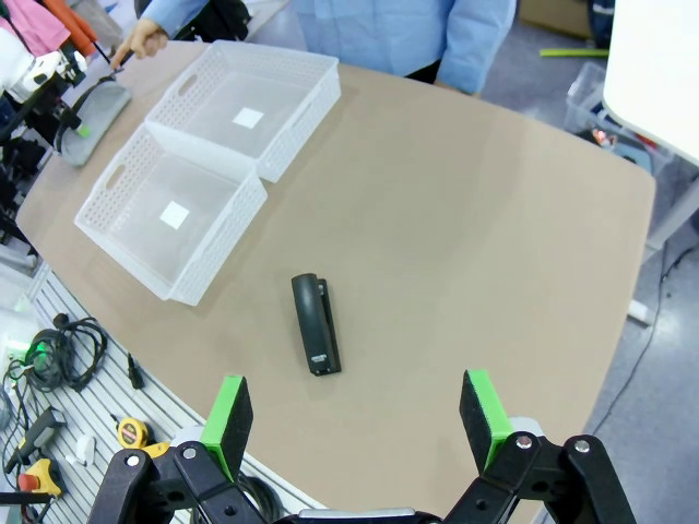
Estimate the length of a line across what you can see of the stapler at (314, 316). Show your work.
True span: about 11.8 cm
Edges: (307, 273), (324, 375)
Apparent span = sqrt((324 - 307)^2 + (375 - 273)^2) = 103 px
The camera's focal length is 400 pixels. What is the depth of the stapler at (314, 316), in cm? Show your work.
Depth = focal length * true span / apparent span = 400 * 11.8 / 103 = 45.8 cm
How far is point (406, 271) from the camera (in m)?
0.485
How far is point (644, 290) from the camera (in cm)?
121.0
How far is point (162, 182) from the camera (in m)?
0.629
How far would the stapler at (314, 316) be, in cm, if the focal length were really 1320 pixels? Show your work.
Depth = focal length * true span / apparent span = 1320 * 11.8 / 103 = 151.2 cm
